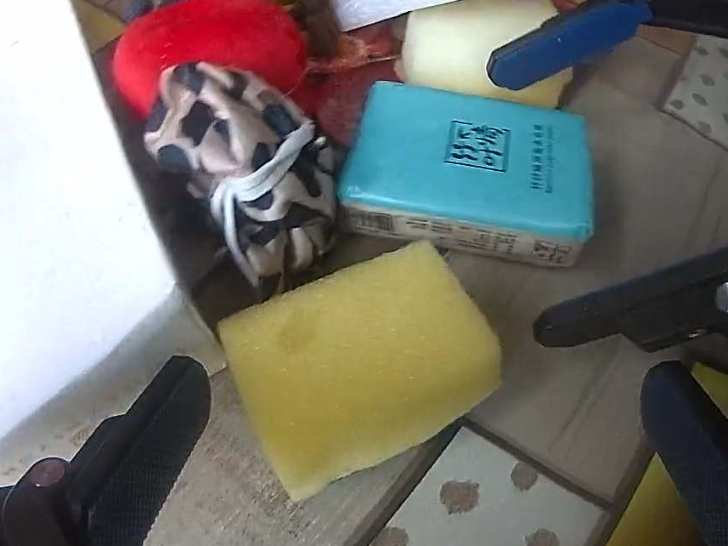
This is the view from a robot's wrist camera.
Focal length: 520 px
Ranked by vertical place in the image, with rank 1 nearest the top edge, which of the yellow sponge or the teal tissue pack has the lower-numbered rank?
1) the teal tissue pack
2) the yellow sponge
1
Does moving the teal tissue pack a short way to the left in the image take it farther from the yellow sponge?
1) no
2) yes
1
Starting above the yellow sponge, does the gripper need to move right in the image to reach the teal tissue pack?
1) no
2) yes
2
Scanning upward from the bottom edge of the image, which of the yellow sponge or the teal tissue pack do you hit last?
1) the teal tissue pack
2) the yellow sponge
1
